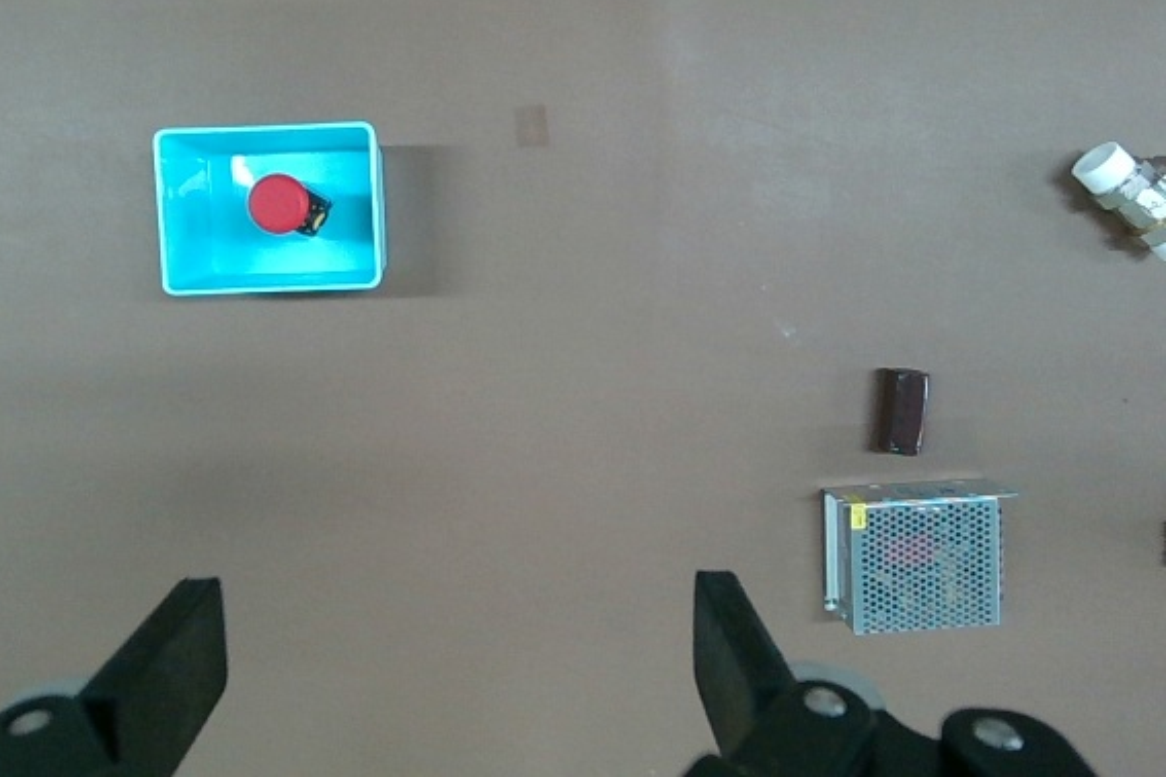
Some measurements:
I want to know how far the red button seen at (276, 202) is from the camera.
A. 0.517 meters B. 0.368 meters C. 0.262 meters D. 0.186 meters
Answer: A
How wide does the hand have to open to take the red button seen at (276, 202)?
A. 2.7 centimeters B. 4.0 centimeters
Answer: B
